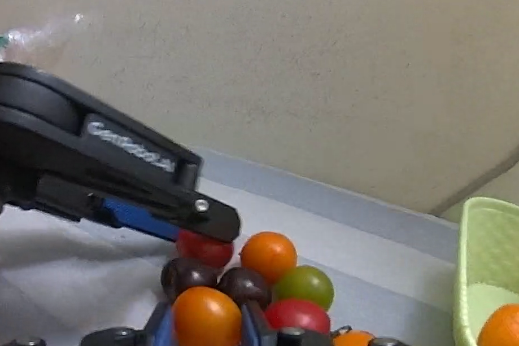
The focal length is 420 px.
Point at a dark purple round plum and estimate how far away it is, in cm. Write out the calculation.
Position in the image: (185, 273)
Edge pixels: (161, 284), (211, 267)
Span in the image = √((211 - 161)² + (284 - 267)²) = 53 px
Real span ≈ 2.7 cm
Distance from the camera = focal length · real span / span in the image = 420 · 2.7 / 53 = 21.4 cm
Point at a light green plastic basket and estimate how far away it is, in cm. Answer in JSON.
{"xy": [508, 245], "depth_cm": 21.6}
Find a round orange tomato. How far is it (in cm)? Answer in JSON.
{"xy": [207, 316], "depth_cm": 15.2}
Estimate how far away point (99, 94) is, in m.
0.45
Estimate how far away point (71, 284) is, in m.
0.22
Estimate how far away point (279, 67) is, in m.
0.34
